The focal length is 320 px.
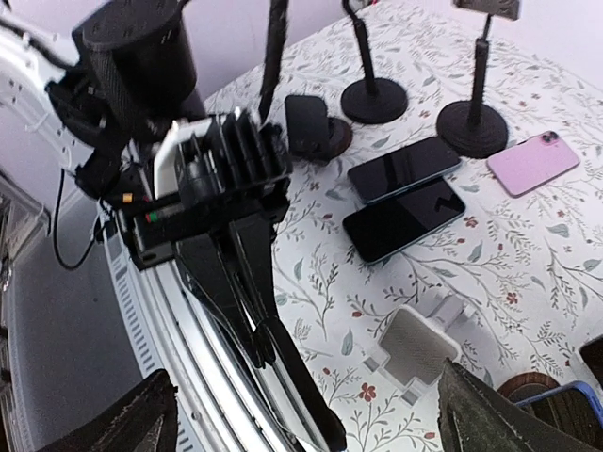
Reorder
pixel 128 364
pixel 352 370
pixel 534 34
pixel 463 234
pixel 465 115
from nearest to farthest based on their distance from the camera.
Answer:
pixel 352 370 → pixel 463 234 → pixel 128 364 → pixel 465 115 → pixel 534 34

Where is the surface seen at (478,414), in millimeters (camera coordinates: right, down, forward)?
(48, 52, 67)

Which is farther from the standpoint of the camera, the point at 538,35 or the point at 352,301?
the point at 538,35

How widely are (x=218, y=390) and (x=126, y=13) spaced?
1.201 ft

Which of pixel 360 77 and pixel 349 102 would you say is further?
pixel 360 77

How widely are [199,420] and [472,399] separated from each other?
13.64 inches

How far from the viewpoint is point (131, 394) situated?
7.3 cm

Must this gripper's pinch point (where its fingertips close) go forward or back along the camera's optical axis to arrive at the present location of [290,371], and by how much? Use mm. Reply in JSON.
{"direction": "forward", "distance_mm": 36}

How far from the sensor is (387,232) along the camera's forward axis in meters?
0.363

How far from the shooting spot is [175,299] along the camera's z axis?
40.8 centimetres

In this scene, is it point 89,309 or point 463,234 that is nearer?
point 463,234

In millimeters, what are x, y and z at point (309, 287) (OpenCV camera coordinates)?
(8, 74, 367)

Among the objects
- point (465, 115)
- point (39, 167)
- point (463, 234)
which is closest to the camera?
point (463, 234)

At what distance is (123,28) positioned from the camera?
129 millimetres

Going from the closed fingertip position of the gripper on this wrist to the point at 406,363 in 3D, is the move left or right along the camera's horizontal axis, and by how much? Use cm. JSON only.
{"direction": "right", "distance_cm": 8.9}

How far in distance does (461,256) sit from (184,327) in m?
0.350

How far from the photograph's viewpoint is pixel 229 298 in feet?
0.508

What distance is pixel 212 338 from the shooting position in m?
0.366

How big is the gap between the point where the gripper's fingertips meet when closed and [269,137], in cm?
8.0

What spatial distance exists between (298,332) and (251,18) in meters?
0.686

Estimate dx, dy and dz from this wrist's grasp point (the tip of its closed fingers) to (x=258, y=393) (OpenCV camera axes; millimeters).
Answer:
(-49, 132, 222)

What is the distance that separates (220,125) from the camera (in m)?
0.092

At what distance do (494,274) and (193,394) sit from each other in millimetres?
374

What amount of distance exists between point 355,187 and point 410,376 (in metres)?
0.237

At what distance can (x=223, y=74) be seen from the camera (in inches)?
27.84

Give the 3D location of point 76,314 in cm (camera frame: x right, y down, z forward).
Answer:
(-39.2, 15.7, 44.9)

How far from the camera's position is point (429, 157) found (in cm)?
39.6
